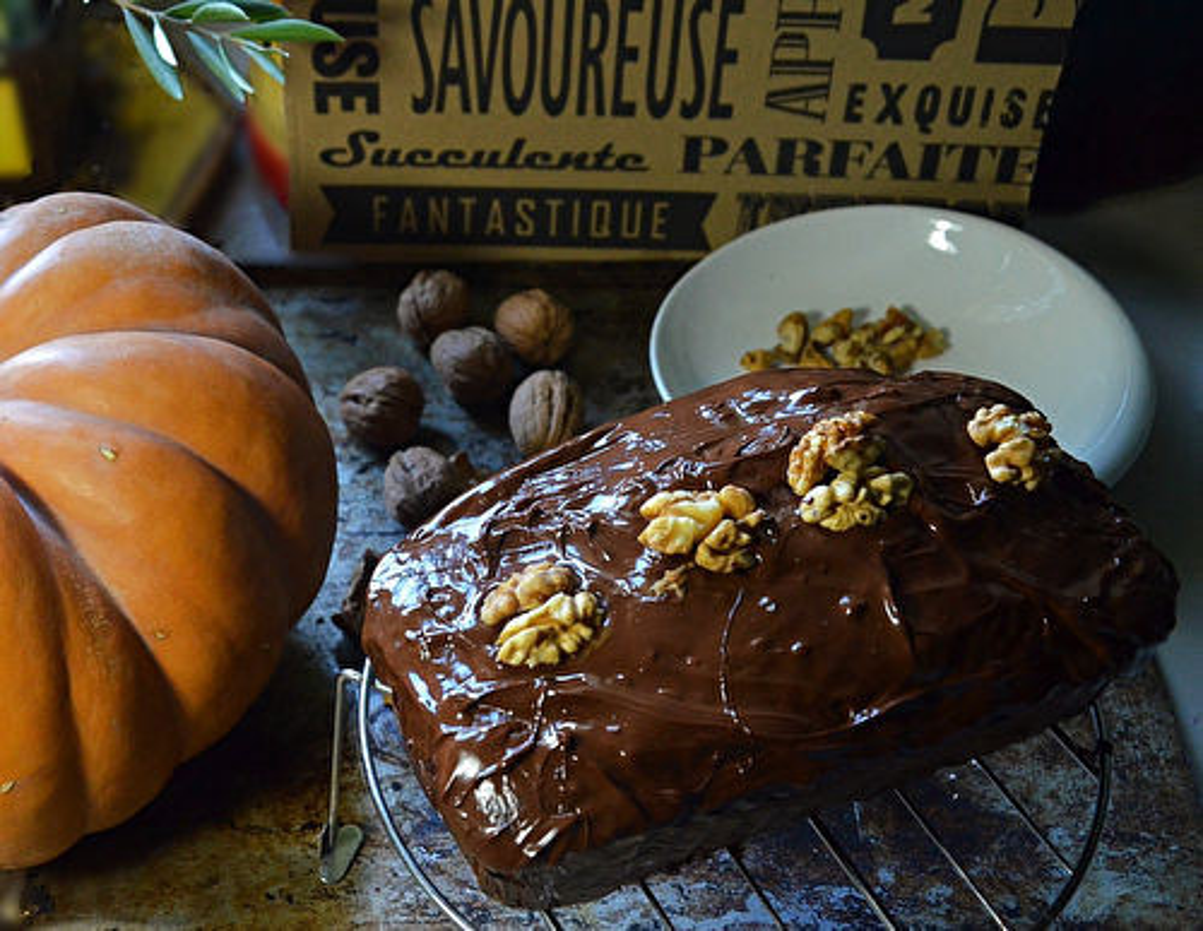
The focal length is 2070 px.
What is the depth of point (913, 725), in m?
0.63
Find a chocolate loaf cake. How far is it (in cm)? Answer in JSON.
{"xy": [747, 617], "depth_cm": 62.9}
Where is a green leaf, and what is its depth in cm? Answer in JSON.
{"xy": [287, 32], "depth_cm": 80.8}
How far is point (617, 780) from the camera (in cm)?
61.3
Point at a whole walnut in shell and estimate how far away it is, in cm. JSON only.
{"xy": [381, 405], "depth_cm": 81.8}
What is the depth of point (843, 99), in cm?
87.6
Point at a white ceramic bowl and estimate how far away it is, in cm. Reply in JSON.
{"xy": [939, 287], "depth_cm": 88.3}
